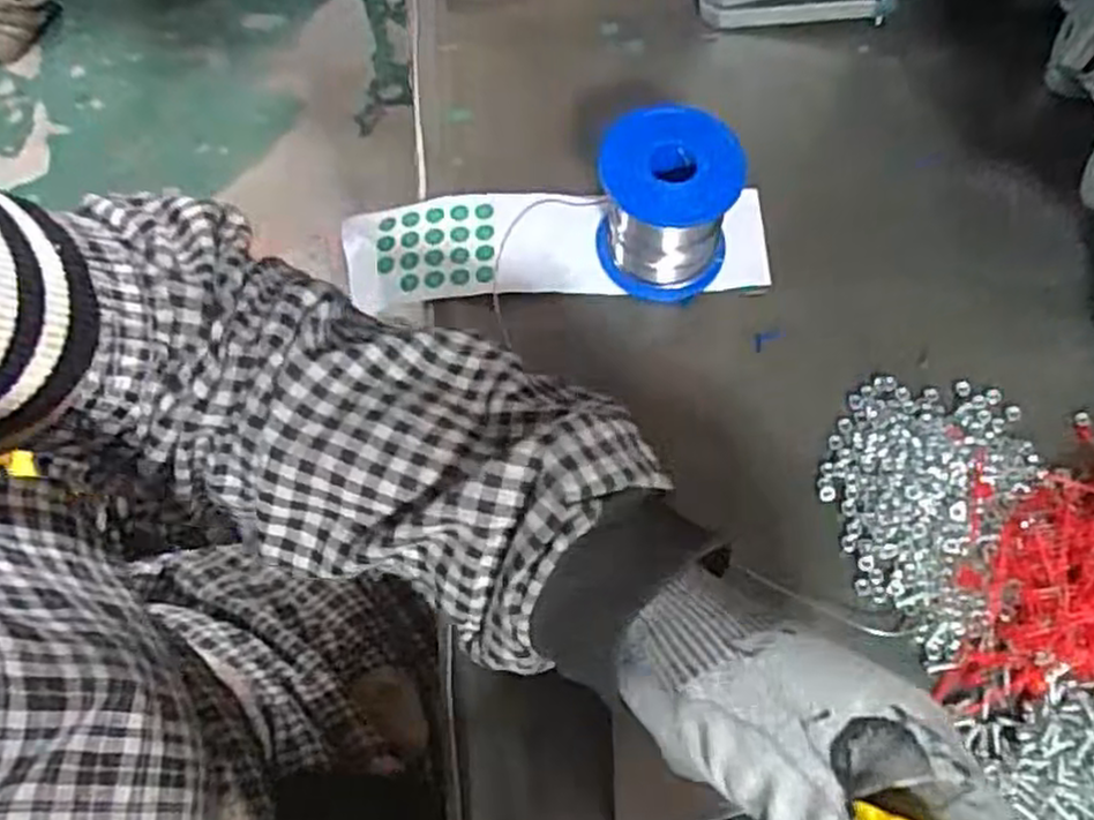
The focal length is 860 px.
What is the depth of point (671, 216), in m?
0.376
